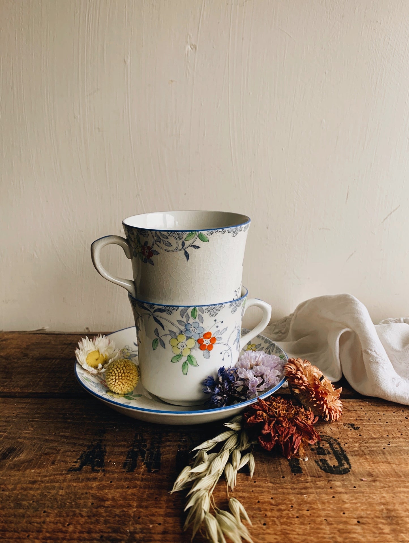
### In the real world, how long is the saucer?
Options: 7.3 cm | 13.3 cm
13.3 cm

### distance camera the saucer
Options: 74.2 cm | 235.1 cm | 132.1 cm | 41.7 cm
41.7 cm

### Give the true size of the upper teacup at (181, 255) along its longest axis.
Options: 9.7 cm | 2.0 cm | 0.9 cm | 4.5 cm
9.7 cm

### How long is the lower teacup at (190, 344) please?
Options: 29.8 cm | 9.5 cm | 16.8 cm | 5.3 cm
9.5 cm

